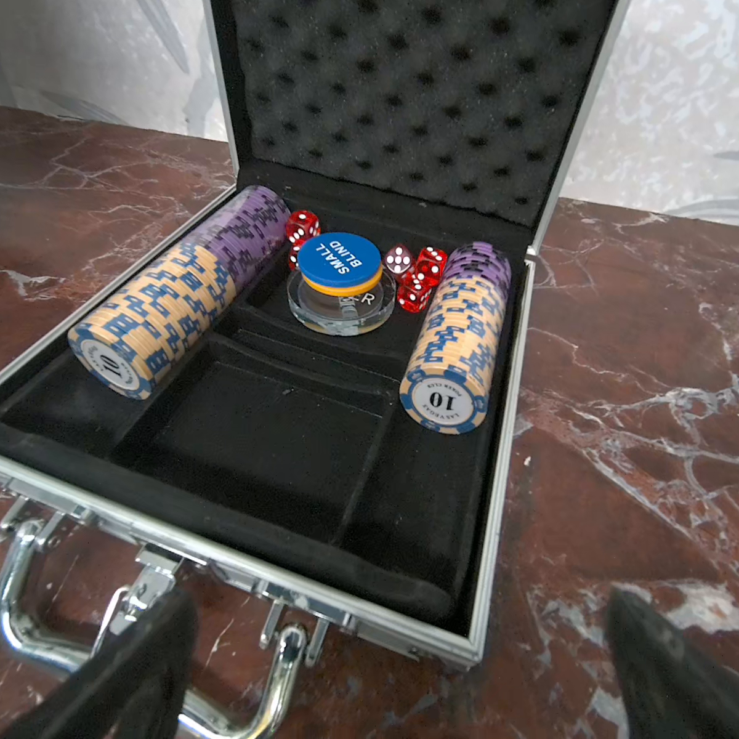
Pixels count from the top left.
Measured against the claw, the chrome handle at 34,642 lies left.
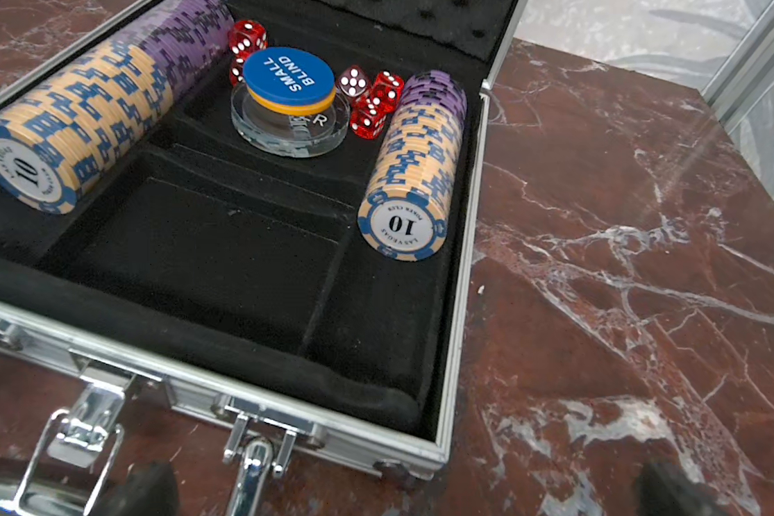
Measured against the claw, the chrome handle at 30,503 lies left.
